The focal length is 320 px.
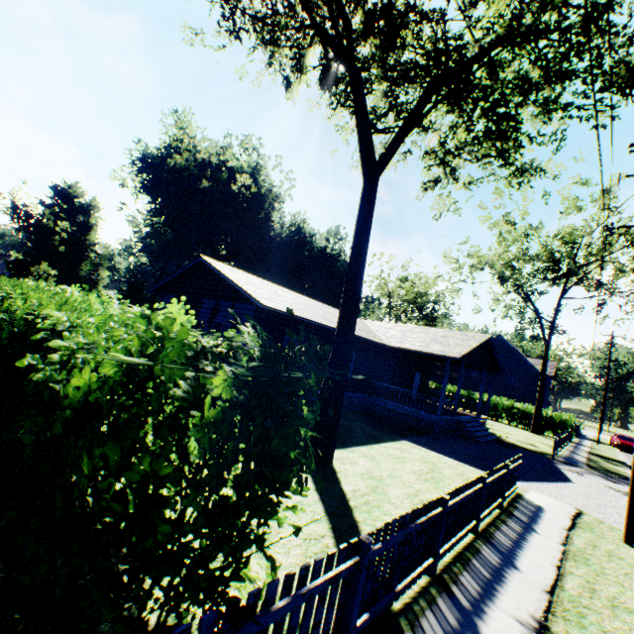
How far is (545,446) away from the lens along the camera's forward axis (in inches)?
927

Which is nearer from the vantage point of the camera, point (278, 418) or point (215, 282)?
point (278, 418)

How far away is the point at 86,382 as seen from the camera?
2.24 m

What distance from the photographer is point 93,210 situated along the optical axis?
213 ft

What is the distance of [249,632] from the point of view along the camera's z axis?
2.39m

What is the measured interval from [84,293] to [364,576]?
322 inches

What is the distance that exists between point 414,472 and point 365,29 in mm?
18208

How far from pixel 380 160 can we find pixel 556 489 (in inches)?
547

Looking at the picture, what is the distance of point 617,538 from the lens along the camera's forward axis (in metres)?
8.48

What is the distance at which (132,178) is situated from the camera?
4662 centimetres

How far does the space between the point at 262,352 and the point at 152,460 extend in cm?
113

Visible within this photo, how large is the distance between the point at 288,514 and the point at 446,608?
2.91 meters

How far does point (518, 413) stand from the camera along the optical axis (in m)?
33.0

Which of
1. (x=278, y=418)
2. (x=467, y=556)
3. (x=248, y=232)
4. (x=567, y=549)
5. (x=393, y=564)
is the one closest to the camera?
(x=278, y=418)

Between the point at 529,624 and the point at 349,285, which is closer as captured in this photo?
the point at 529,624

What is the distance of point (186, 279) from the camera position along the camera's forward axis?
1881 centimetres

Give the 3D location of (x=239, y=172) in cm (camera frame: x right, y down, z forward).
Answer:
(-1205, -2234, 4912)

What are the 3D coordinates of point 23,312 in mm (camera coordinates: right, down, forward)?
(-4416, -67, 4766)

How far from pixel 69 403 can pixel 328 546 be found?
16.4ft

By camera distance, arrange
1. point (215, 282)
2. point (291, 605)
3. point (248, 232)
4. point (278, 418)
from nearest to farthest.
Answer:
point (278, 418)
point (291, 605)
point (215, 282)
point (248, 232)

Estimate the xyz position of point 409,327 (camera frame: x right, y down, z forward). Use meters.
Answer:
(7.12, 0.80, 24.38)

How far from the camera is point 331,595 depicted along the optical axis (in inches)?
127

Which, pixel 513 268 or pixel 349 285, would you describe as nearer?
pixel 349 285
